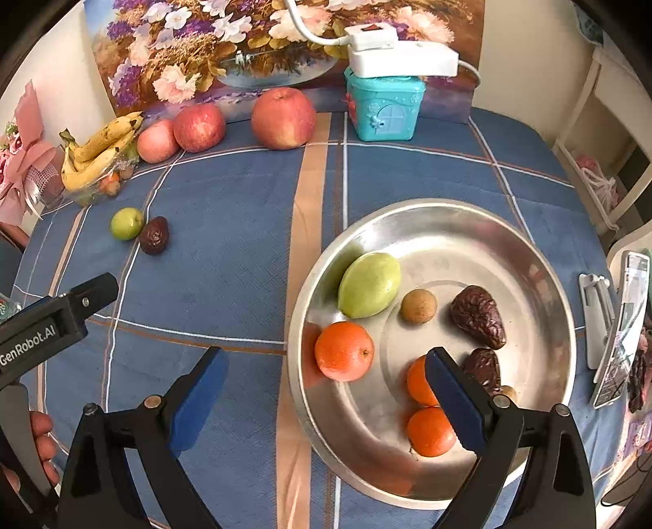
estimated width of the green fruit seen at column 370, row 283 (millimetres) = 39
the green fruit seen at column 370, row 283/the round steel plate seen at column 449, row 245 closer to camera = green fruit
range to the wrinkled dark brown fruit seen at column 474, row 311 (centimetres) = 14.8
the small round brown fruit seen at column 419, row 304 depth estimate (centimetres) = 15.9
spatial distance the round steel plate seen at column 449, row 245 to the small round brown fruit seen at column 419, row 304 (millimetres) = 69
